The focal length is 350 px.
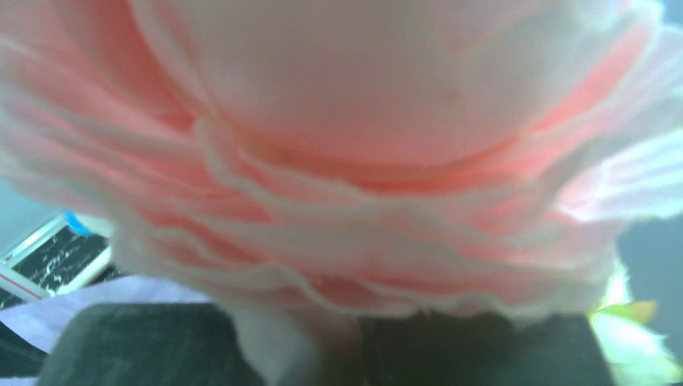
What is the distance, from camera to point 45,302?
21.22 inches

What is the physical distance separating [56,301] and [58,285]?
95 millimetres

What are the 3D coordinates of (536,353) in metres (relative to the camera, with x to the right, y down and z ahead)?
(0.017, 0.014, 0.031)

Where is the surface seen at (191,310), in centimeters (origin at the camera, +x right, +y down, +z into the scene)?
(-1.4, 1.1, 3.3)

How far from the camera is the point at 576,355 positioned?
0.099ft

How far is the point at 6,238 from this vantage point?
71.0 centimetres

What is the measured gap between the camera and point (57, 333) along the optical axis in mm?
534

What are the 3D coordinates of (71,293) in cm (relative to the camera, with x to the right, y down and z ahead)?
(-43.6, 15.6, 55.5)

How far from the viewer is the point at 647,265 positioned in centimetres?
45.7

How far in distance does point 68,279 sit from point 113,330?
0.774m

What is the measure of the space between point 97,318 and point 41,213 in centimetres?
96.1

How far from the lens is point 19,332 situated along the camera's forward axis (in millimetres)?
517

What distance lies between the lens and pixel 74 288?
0.587m

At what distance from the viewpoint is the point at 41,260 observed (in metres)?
0.653

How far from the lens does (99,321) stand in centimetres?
3.2

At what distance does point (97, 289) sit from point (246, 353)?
68.0cm
